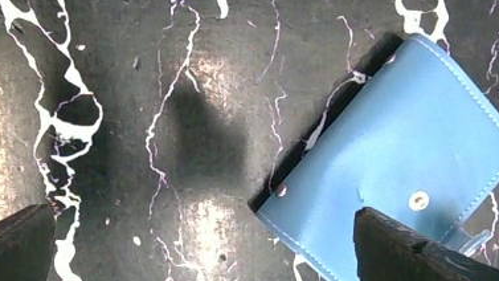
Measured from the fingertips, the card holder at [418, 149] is 117 millimetres away.
